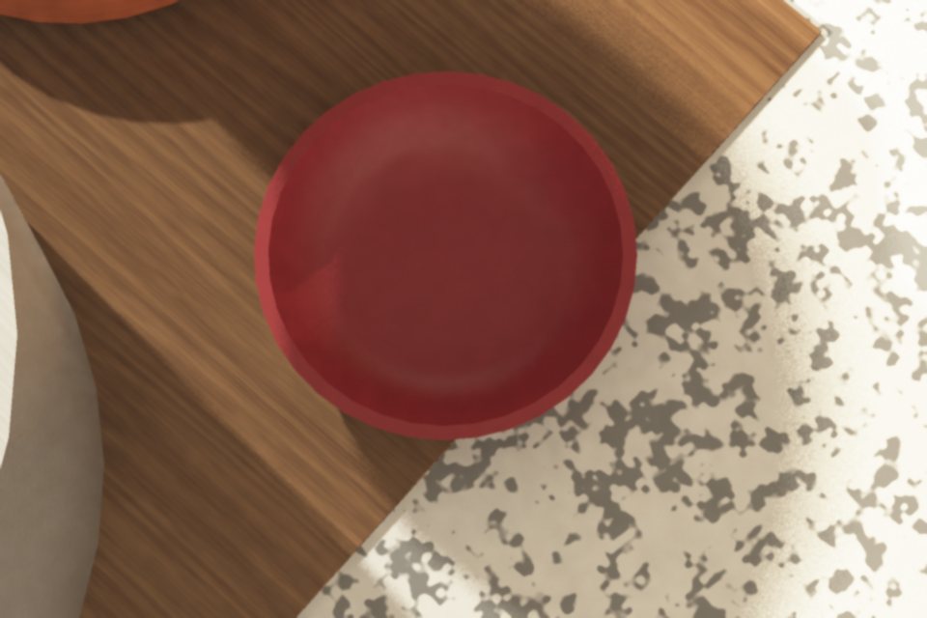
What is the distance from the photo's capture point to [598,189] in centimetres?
50.0

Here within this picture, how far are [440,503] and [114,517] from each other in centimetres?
6.9

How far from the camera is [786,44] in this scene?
0.53 meters

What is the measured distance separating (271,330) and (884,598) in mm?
141

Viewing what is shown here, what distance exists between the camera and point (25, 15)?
52.1 cm

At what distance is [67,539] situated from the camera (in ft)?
1.51

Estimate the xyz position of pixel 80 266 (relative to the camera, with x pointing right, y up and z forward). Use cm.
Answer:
(-8.4, 0.9, 51.3)

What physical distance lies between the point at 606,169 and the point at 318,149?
0.06 metres

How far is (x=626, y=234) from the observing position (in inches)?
19.48

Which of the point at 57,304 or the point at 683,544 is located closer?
the point at 57,304

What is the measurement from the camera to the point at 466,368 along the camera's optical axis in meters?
0.50

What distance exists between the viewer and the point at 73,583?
47.8 cm

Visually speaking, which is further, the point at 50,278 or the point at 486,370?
the point at 486,370

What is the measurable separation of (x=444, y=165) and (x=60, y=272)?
0.09 meters

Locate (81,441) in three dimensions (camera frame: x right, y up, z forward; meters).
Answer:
(-0.076, -0.026, 0.468)

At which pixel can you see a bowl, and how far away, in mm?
[445, 255], 509 mm

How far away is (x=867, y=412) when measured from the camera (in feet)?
1.66
